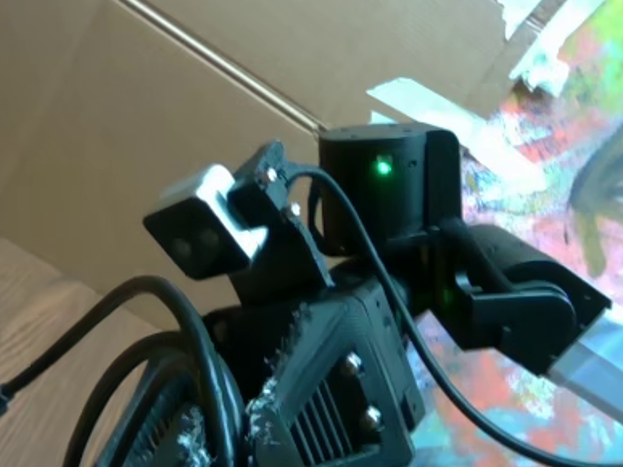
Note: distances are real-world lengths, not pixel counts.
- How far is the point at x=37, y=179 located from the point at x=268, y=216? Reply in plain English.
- The distance is about 73.3 centimetres.
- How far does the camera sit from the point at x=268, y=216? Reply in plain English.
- Around 22.2 centimetres.
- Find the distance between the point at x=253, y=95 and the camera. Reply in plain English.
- Somewhere near 82.9 centimetres.
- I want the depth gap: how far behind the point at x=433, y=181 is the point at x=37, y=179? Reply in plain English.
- by 52.5 centimetres
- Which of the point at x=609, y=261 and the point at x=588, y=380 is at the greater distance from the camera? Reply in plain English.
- The point at x=609, y=261.
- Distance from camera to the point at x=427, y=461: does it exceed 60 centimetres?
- yes
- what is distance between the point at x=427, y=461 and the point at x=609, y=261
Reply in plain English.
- Around 49.9 centimetres.
